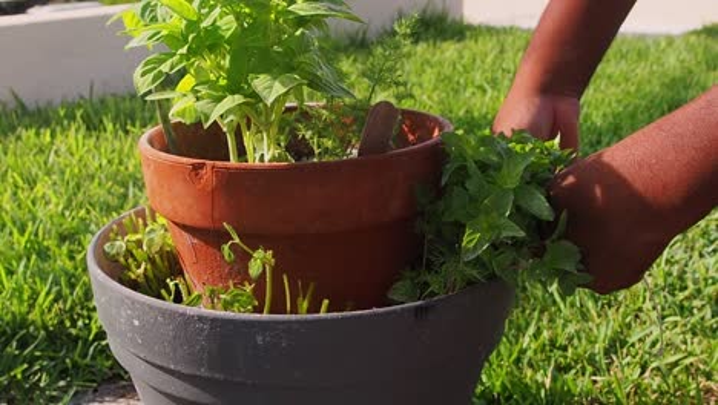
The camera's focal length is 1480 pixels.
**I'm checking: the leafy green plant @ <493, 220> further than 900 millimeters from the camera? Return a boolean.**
true

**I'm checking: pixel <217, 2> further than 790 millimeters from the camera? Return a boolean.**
true

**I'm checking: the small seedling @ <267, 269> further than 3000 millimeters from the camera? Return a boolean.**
false

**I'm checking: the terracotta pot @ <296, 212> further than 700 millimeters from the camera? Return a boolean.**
true

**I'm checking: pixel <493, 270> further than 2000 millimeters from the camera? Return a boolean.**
false

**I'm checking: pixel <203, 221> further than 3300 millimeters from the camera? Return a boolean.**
false

